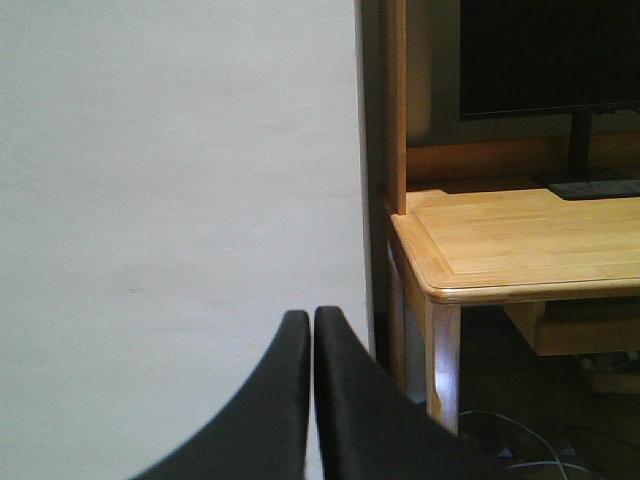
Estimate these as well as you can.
What's the depth of the spot at column 538, row 347 in this frame (centimetres)? Use a full sentence.
Answer: From where the picture was taken, the spot at column 538, row 347 is about 65.9 cm away.
what is distance between the spot at column 440, row 355 and the monitor at column 549, row 55
Use centimetres. Use a full sentence.
Answer: Measured point to point, the spot at column 440, row 355 and the monitor at column 549, row 55 are 57.8 cm apart.
Say the depth of the monitor at column 549, row 55. Use centimetres. Use a full sentence.
Answer: The camera is separated from the monitor at column 549, row 55 by 89.1 cm.
how far away is the spot at column 440, row 355 from the camera in this shot
Use centimetres. Use a full sentence.
Answer: In camera coordinates, the spot at column 440, row 355 has a depth of 67.7 cm.
what depth is the spot at column 288, row 462 at
Use centimetres. Use a full sentence.
Answer: As far as I can tell, the spot at column 288, row 462 is 6.1 cm from the camera.
Compute the depth of the spot at column 156, row 187 in camera coordinates. Use centimetres. Use a full sentence.
Answer: In camera coordinates, the spot at column 156, row 187 has a depth of 88.2 cm.
